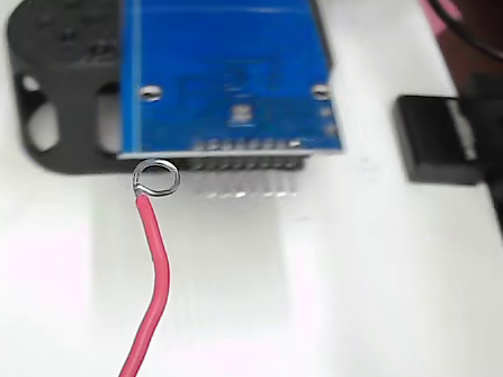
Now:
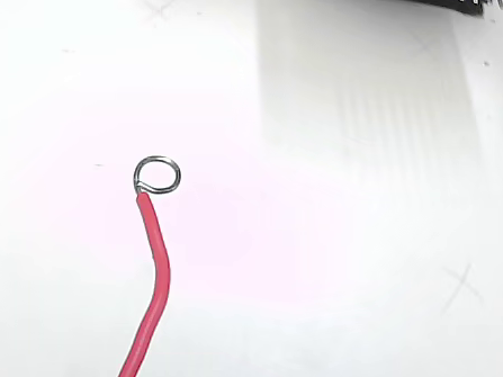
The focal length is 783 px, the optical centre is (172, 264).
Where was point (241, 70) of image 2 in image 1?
[80, 265]
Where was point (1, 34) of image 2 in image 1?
out of view
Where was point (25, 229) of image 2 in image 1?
out of view
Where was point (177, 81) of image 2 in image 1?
[28, 282]
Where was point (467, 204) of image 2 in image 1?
[280, 357]
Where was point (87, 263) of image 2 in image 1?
out of view
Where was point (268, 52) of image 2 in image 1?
[103, 244]
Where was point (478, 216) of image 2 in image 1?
[290, 366]
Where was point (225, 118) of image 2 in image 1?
[68, 312]
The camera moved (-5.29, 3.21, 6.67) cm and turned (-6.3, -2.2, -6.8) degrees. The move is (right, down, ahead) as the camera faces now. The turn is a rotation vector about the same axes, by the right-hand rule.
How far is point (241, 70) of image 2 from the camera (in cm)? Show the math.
Match in image 1: (80, 265)
Lens distortion: too large to triangulate
Depth ≈ 29.4 cm
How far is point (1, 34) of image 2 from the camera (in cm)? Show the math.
Match in image 1: out of view, so can't triangulate
Depth ≈ 30.2 cm
